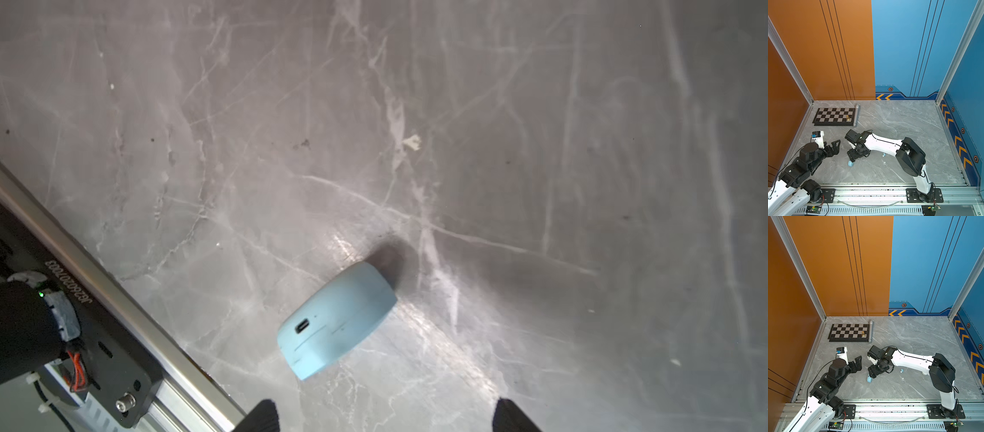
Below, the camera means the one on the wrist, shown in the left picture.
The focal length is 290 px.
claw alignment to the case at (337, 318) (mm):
left 17, up 14
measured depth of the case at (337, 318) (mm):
112
